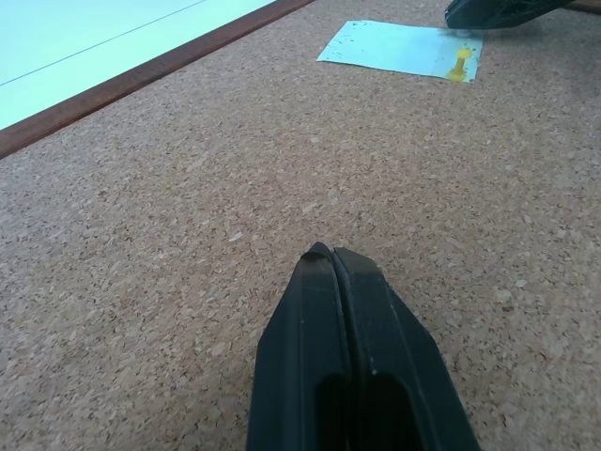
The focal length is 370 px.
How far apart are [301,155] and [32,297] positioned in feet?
0.329

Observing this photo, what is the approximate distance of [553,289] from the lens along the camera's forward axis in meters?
0.100

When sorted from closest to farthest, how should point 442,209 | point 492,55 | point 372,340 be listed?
point 372,340
point 442,209
point 492,55

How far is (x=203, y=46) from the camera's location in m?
0.209

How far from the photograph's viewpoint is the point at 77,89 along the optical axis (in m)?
0.214

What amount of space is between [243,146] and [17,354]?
0.326 ft

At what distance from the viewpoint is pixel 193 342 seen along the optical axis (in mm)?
98

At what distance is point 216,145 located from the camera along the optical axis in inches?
5.93

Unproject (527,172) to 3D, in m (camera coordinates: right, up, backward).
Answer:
(0.079, 0.019, -0.129)

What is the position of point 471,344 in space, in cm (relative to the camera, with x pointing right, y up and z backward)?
(4.2, -3.0, -9.2)

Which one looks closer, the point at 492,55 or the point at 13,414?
the point at 13,414

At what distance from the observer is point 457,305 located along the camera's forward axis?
0.099 meters

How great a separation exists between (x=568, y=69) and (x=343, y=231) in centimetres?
14.3

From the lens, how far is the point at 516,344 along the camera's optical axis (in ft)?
0.300

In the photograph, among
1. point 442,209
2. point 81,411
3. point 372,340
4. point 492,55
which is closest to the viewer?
point 372,340

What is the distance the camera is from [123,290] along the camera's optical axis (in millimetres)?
109

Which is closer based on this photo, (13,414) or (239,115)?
(13,414)

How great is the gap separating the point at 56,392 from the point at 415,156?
0.132m

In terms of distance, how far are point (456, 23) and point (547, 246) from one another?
0.140 metres

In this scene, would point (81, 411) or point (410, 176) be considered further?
point (410, 176)

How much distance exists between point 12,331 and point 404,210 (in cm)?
12.2

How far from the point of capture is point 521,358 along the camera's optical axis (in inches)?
3.51

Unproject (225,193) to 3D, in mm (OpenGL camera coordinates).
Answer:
(-27, 12, -132)
